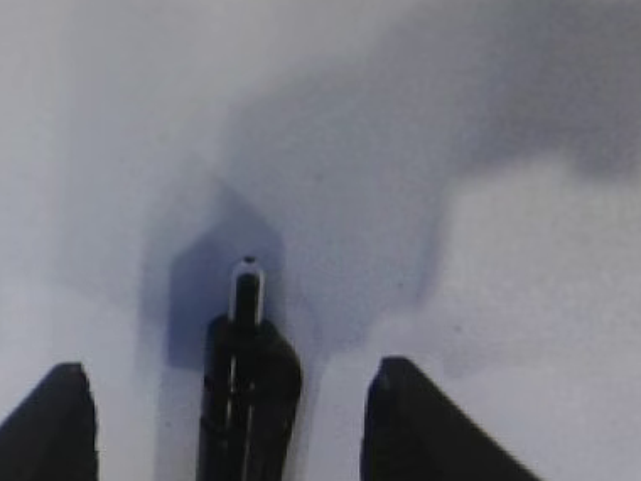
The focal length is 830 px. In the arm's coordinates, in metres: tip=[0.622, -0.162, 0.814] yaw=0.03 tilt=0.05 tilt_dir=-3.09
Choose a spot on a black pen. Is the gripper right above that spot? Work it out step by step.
Black pen: pixel (245, 464)
Spot straight below the gripper: (224, 356)
Error right in the image ≈ 0.003 m
Error up in the image ≈ -0.018 m
Image right, in the arm's axes = (cos(yaw), sin(yaw)) = (cos(0.03), sin(0.03)) = (1.000, 0.030)
Image up, in the arm's axes = (-sin(yaw), cos(yaw)) = (-0.030, 1.000)
Move = error right × image right + error up × image up = 0.003 × (1.000, 0.030) + (-0.018) × (-0.030, 1.000) = (0.004, -0.018) m
Target = tip + move = (0.622, -0.162) + (0.004, -0.018) = (0.626, -0.180) m
Distance to move = √(0.004² + (-0.018)²) = 0.018 m
Lined up (within 0.02 m)? 0.018 < 0.02, so yes
